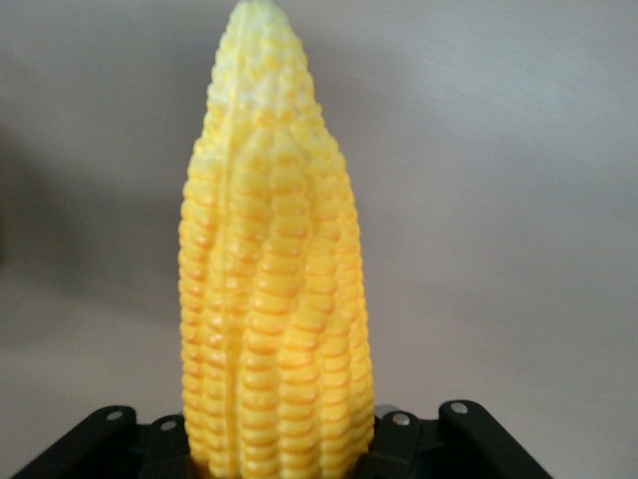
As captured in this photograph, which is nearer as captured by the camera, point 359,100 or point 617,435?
point 359,100

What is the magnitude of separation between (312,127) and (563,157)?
23.0 centimetres

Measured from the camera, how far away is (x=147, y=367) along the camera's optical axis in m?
0.371

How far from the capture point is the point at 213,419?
0.089 m

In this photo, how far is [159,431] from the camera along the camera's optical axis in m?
0.109

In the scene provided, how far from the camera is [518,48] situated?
228 mm

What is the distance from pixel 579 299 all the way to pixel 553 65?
0.171 metres

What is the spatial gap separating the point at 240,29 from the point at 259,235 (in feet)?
0.158

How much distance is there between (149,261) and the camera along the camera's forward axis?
32.1 cm

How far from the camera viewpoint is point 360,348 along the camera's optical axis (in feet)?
0.315

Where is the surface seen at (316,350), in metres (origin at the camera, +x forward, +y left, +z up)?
(0.089, 0.001, -0.025)

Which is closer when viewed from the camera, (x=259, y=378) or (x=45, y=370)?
(x=259, y=378)

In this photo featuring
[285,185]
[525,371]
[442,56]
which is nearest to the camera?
[285,185]

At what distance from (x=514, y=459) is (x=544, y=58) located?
228 mm

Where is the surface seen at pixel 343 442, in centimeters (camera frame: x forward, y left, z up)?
(9.3, -0.5, -4.9)

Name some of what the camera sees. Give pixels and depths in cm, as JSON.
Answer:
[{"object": "corn", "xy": [274, 250], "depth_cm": 8.4}]

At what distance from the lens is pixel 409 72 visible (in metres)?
0.240

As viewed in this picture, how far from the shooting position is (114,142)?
281 mm
